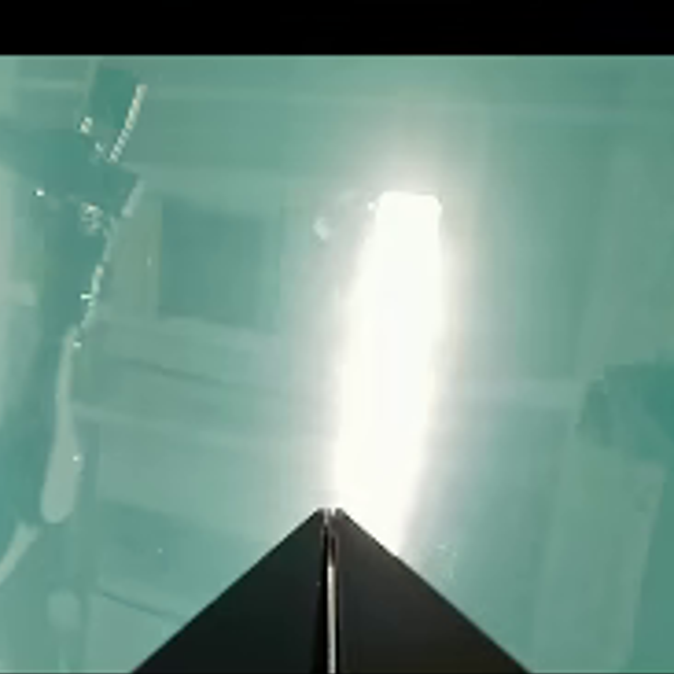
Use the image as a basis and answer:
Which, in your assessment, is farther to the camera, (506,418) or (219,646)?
(506,418)

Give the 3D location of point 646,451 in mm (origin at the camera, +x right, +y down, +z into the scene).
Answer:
(113, 42, 314)

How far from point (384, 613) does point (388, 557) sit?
0.02 metres

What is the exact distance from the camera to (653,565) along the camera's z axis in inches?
12.38

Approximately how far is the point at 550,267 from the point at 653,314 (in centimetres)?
4.0

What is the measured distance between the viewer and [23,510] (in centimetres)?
42.1

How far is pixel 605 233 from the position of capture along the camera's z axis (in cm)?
31.6

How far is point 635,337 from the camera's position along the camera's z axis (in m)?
0.31

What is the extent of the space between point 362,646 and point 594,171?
0.24m

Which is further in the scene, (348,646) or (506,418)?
(506,418)

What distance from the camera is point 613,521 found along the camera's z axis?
32.0 centimetres

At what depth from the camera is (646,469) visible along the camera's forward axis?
0.31 m

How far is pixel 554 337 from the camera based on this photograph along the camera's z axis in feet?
1.06

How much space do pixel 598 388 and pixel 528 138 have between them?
0.316 ft

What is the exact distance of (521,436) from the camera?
12.99 inches

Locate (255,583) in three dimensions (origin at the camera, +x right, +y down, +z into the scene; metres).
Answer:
(-0.012, 0.038, 0.127)

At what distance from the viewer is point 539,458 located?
0.33 meters

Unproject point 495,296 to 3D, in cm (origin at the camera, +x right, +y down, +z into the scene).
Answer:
(6.1, -1.5, 33.1)

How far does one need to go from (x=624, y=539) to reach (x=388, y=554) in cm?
20.8

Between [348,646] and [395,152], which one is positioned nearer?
[348,646]

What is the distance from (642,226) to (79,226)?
0.804 feet
